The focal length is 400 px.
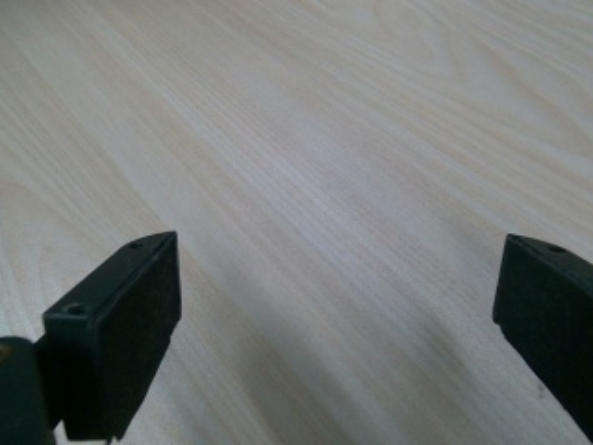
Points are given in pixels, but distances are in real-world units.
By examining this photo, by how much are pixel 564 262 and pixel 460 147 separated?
0.09 meters

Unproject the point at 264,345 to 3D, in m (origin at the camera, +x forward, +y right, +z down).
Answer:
(0.122, -0.010, 0.037)

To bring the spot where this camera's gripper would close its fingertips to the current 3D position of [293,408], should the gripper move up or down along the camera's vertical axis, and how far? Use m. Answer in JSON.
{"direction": "down", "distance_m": 0.046}

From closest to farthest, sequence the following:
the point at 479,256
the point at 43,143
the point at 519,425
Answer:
the point at 519,425
the point at 479,256
the point at 43,143

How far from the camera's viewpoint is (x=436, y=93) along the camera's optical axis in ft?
0.54

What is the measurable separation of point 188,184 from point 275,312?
0.06 meters

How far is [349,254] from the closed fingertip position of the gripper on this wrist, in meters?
0.02

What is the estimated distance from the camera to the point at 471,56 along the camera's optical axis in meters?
0.17

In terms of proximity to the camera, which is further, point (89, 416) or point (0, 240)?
point (0, 240)

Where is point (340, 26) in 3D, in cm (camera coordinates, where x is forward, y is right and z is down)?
(18.6, 2.0, -9.1)

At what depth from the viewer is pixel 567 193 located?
140 mm

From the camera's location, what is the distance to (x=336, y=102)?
0.17 m

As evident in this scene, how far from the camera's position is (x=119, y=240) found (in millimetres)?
141

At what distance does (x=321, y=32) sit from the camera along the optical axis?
0.608ft

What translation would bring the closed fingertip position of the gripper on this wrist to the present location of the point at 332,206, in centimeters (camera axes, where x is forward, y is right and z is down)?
(3.1, 0.4, -1.2)

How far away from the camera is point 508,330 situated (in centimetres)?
8.8

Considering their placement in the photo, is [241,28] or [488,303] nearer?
[488,303]

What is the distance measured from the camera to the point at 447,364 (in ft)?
0.38

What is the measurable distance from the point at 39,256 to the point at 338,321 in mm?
105

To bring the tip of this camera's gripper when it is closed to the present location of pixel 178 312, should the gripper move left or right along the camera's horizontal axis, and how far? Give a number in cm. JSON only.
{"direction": "left", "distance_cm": 3.7}

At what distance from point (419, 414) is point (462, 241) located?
5.6 cm

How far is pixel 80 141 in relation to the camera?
6.41 inches

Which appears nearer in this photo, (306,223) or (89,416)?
(89,416)

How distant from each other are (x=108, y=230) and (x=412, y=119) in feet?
0.40

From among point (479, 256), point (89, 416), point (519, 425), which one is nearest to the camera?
point (89, 416)

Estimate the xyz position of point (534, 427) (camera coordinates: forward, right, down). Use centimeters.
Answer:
(10.8, 6.4, 5.5)

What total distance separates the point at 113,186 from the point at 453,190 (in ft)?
0.41
